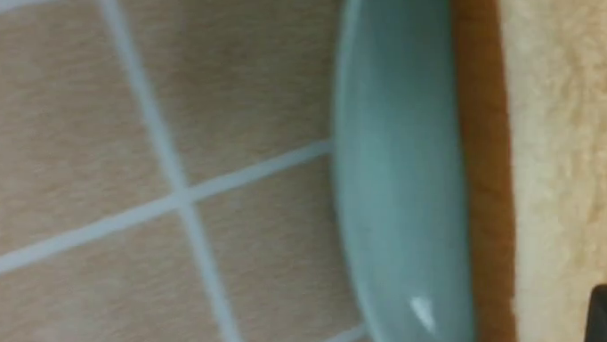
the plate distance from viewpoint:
6 in
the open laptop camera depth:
not in frame
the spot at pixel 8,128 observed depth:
5 in
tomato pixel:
not in the image
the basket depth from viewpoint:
not in view
